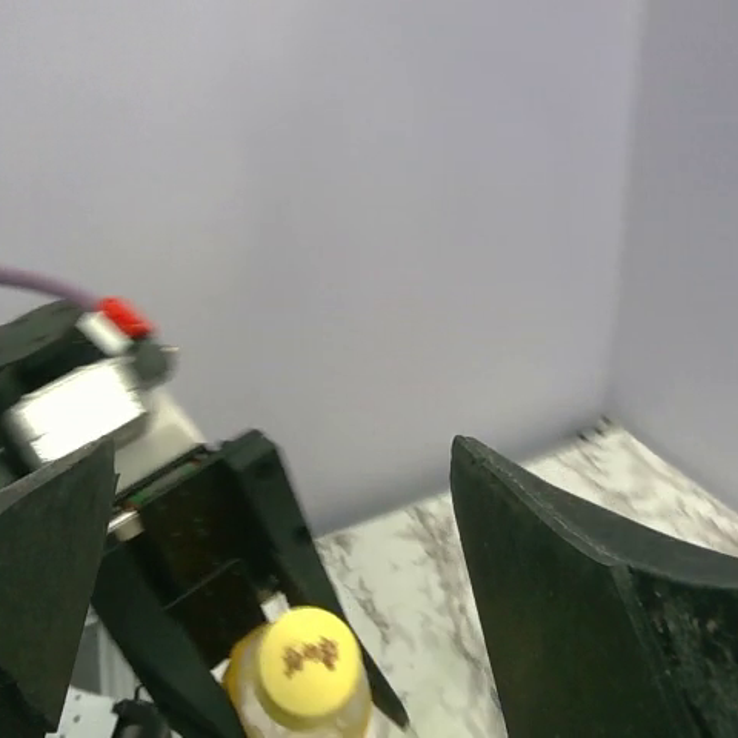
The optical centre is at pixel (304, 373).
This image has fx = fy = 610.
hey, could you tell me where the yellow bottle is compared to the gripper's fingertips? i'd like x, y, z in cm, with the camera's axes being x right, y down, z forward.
(0.3, 6.5, 1.8)

